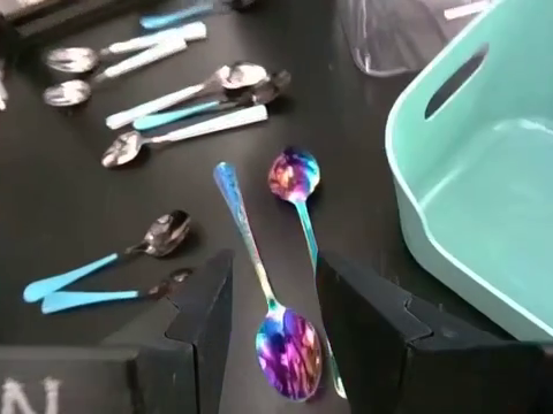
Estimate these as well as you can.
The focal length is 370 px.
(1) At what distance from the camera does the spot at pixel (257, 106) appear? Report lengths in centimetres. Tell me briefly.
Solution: Measured from the camera, the spot at pixel (257, 106) is 36.7cm away.
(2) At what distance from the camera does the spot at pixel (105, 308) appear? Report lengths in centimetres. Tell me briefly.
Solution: Measured from the camera, the spot at pixel (105, 308) is 30.8cm away.
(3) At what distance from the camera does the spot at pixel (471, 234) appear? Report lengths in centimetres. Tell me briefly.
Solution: Measured from the camera, the spot at pixel (471, 234) is 27.7cm away.
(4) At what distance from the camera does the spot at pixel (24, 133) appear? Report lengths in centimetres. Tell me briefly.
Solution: Measured from the camera, the spot at pixel (24, 133) is 42.7cm away.
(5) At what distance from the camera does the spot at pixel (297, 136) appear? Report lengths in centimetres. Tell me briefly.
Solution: Measured from the camera, the spot at pixel (297, 136) is 34.6cm away.
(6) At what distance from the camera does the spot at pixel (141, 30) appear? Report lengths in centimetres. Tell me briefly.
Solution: Measured from the camera, the spot at pixel (141, 30) is 46.6cm away.
